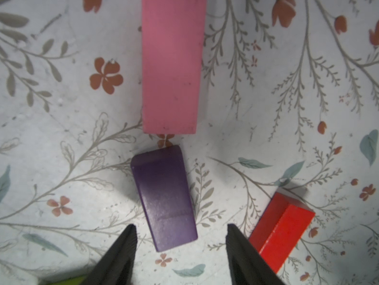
Edge to edge, the purple block seen at (163, 196) spans 2.9 centimetres.
End to end, the purple block seen at (163, 196) spans about 6.0 centimetres.
